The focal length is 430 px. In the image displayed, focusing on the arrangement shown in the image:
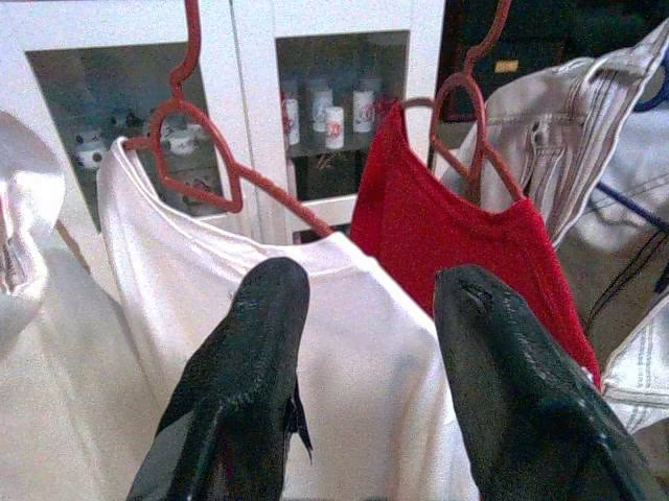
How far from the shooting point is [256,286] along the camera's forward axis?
84 mm

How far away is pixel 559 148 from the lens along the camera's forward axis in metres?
0.35

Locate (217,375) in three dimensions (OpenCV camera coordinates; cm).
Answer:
(-1.8, 1.8, 6.3)

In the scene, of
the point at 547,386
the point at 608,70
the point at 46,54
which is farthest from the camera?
the point at 46,54

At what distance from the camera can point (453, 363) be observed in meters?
0.09

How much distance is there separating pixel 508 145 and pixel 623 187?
0.11 metres

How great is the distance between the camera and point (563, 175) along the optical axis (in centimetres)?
34.2

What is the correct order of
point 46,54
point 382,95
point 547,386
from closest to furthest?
point 547,386 → point 46,54 → point 382,95

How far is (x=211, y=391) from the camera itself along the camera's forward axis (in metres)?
0.06

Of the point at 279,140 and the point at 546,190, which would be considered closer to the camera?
the point at 546,190

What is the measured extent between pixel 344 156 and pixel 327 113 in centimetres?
9.7

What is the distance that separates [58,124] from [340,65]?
0.52m

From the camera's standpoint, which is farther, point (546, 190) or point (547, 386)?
point (546, 190)

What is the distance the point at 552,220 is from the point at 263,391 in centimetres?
34.8

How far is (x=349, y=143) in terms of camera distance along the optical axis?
90.6 cm

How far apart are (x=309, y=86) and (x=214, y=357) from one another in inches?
34.65

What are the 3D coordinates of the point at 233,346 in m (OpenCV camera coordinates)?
(-0.017, 0.015, 0.067)

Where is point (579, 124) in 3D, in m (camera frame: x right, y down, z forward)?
(0.187, -0.097, 0.326)

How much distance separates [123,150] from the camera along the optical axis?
0.28 meters

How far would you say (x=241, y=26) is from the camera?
0.67 meters

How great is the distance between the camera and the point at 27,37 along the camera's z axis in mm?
595

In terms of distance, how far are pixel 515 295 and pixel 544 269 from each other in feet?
0.67

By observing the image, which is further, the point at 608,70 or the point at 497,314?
the point at 608,70
